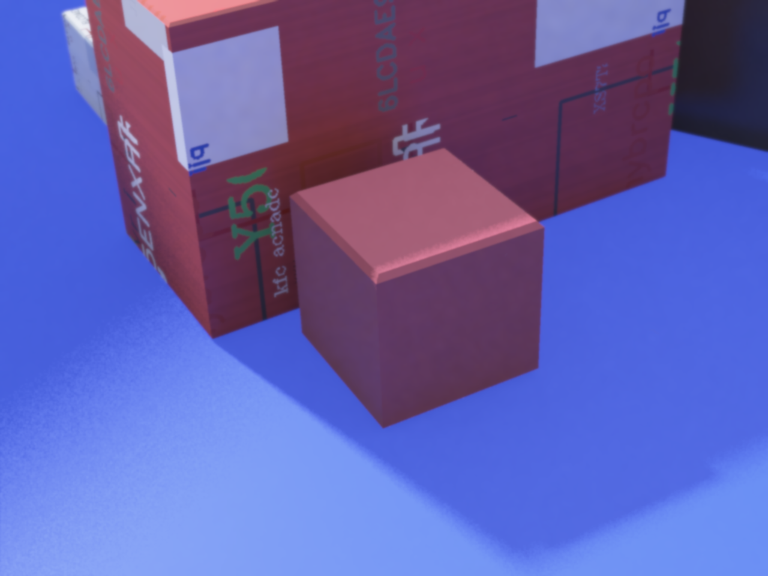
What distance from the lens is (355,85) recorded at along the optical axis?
328 mm

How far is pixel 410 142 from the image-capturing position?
347 millimetres

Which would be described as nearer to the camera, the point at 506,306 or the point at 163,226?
the point at 506,306

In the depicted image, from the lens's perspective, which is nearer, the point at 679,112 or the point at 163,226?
the point at 163,226

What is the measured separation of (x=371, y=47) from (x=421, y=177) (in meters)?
0.036

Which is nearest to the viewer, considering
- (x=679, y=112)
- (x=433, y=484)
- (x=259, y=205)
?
(x=433, y=484)

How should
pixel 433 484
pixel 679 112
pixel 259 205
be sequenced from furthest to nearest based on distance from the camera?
pixel 679 112, pixel 259 205, pixel 433 484

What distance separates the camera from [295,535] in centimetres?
28.4

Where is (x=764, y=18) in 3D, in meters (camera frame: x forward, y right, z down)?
(0.398, 0.119, -0.084)

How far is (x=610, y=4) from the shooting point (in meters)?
0.360

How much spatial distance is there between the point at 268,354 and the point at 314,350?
0.012 metres

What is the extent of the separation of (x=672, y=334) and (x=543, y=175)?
0.067 m

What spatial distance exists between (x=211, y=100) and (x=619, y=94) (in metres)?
0.133

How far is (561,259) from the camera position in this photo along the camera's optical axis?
37.2cm

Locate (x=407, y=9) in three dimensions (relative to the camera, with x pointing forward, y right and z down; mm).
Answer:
(325, 6, -71)

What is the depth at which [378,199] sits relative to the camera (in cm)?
31.4

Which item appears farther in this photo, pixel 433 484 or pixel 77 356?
pixel 77 356

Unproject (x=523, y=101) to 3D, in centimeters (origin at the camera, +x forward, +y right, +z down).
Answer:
(36.1, 3.9, -5.3)

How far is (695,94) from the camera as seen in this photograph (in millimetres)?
424

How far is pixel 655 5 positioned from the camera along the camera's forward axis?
36.9 cm

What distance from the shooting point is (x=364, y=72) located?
0.328m
